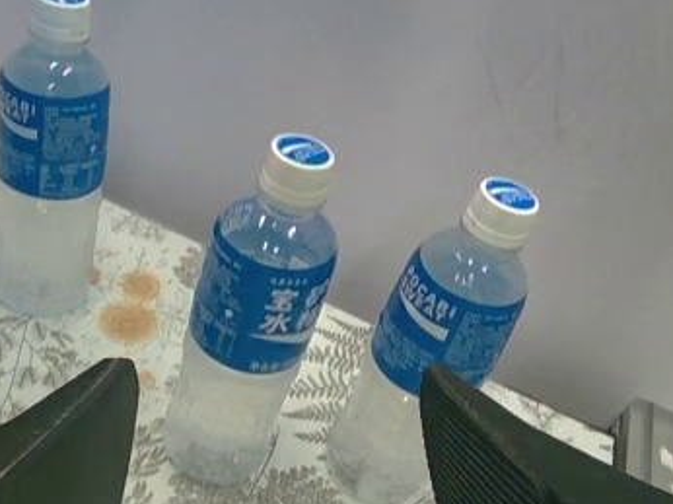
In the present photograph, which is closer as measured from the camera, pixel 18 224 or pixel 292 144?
pixel 292 144

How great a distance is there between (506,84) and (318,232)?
0.720 ft

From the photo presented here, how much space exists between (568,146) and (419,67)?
0.112m

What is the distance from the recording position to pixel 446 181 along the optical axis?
0.559 m

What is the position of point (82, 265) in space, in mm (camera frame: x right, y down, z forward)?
(-168, 9, 493)

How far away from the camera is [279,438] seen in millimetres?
473

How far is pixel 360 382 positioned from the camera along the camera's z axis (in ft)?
1.417

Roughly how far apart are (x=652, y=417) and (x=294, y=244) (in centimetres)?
38.2

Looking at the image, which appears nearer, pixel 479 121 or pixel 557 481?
pixel 557 481

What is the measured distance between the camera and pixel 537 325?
596 millimetres

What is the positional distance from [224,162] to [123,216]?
3.62 inches

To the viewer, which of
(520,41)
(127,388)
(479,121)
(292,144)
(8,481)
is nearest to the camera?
(8,481)

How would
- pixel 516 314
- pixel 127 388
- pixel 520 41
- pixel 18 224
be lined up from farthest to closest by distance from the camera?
pixel 520 41, pixel 18 224, pixel 516 314, pixel 127 388

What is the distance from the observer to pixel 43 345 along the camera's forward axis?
0.474 meters

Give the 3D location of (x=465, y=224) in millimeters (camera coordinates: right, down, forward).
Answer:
(61, -13, 371)

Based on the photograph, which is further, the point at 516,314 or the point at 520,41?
the point at 520,41

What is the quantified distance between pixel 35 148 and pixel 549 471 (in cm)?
39.0

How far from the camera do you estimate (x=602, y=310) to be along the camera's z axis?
573mm

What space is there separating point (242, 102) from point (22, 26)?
0.198 m

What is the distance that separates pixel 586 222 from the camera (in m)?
0.543

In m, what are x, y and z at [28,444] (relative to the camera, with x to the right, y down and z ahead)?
(-0.040, 0.025, 0.094)

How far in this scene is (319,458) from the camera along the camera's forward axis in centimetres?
47.2

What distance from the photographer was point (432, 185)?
0.563 meters
